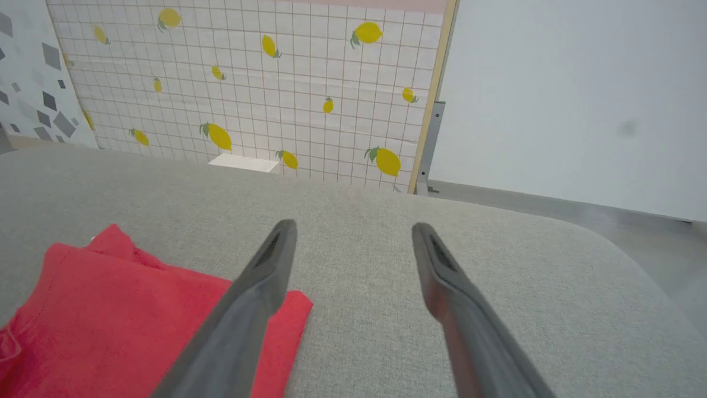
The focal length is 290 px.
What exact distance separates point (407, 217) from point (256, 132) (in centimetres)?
75.5

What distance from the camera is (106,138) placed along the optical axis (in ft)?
3.695

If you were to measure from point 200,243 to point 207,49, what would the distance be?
808 mm

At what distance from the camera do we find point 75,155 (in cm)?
48.7

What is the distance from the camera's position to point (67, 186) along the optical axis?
387 millimetres

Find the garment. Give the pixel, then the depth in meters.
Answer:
(111, 322), 0.196 meters

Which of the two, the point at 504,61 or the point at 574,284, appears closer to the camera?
the point at 574,284

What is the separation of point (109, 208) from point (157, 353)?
255 mm

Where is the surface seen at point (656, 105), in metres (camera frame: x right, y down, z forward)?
(0.939, -0.290, 0.897)

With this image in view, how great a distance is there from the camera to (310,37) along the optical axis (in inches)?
32.08

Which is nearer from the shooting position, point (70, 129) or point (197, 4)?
point (197, 4)

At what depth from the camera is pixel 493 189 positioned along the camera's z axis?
1.130 metres

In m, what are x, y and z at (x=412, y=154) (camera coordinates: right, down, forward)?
(0.186, -0.140, 0.931)

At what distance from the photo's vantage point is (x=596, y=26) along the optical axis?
2.731 feet

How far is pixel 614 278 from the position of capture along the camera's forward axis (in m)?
0.342

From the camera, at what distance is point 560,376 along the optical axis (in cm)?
23.0

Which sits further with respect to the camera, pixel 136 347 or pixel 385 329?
pixel 385 329

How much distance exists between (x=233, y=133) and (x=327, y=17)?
0.488 meters
